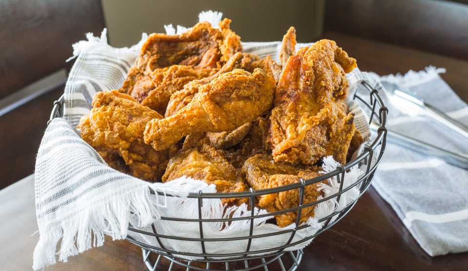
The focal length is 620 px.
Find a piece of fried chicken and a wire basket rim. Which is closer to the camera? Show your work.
Piece of fried chicken: pixel (216, 108), depth ≈ 53.9 cm
Wire basket rim: pixel (291, 185), depth ≈ 46.8 cm
Depths: 46.8 < 53.9
Closer: wire basket rim
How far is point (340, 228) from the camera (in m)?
0.636
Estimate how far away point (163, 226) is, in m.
0.506
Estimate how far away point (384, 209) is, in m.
0.663
